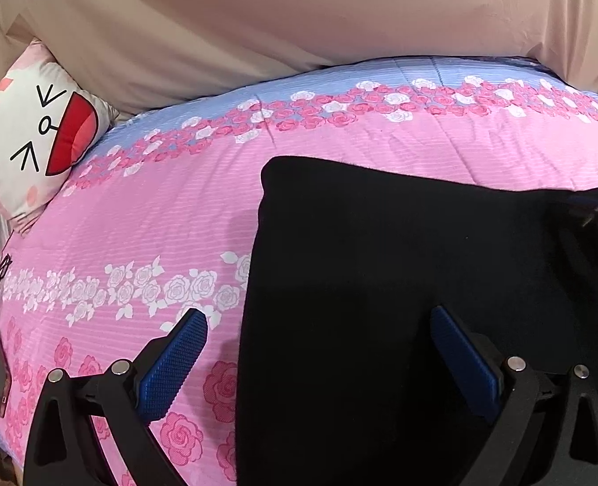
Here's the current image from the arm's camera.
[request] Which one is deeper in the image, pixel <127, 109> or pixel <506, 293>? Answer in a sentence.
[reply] I think pixel <127, 109>.
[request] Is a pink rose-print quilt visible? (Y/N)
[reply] Y
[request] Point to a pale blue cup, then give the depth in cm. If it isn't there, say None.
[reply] None
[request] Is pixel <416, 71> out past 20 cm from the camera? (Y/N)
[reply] Y
